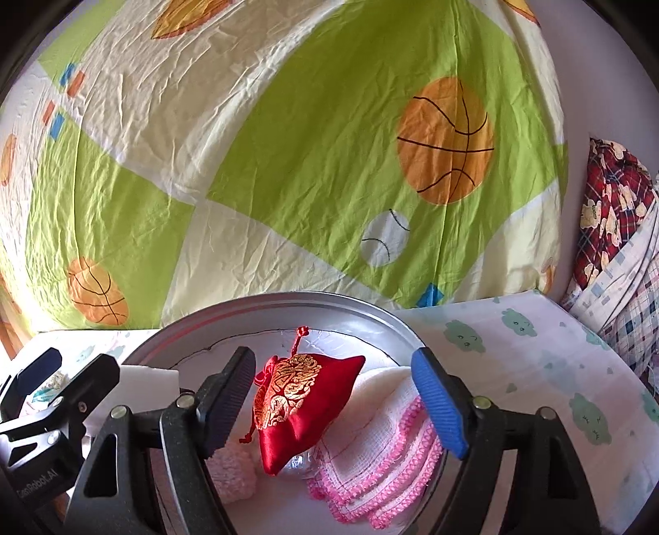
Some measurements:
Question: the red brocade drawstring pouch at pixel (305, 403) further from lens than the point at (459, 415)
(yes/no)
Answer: yes

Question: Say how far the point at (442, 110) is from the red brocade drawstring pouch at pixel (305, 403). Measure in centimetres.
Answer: Somewhere around 32 centimetres.

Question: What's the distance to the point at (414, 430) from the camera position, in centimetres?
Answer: 11 centimetres or so.

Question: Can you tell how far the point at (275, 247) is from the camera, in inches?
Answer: 12 inches, roughly.

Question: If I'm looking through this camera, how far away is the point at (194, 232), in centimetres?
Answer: It's roughly 27 centimetres from the lens.

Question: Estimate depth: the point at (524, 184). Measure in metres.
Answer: The depth is 0.25 metres.

